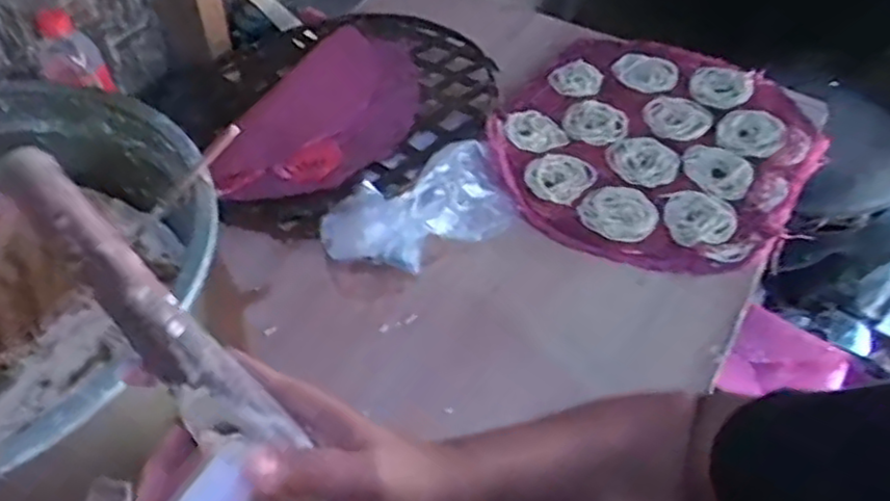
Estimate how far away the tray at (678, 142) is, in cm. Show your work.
Edge pixels: (493, 112), (799, 197)
True span ~ 36.5 cm
Apparent span = sqrt((799 - 493)**2 + (197 - 112)**2) = 318 px
Focal length ~ 720 px
Depth = focal length * true span / apparent span = 720 * 36.5 / 318 = 82.6 cm
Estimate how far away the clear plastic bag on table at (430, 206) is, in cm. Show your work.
Edge pixels: (329, 257), (495, 176)
True span ~ 18.6 cm
Apparent span = sqrt((495 - 329)**2 + (257 - 176)**2) = 185 px
Depth = focal length * true span / apparent span = 720 * 18.6 / 185 = 72.4 cm
